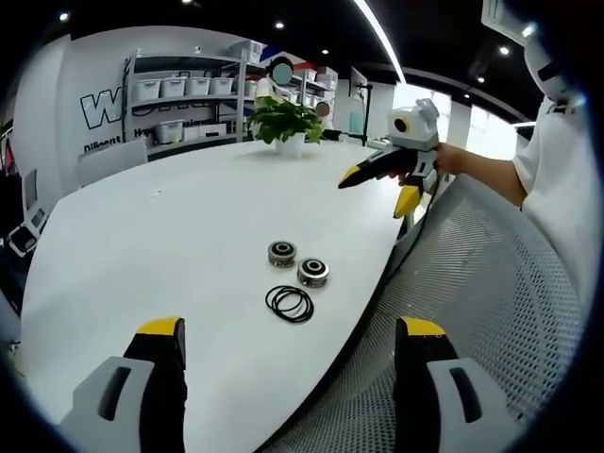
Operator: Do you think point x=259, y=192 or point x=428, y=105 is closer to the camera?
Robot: point x=428, y=105
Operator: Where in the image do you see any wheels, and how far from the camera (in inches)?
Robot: x=280, y=253, 10.9 in
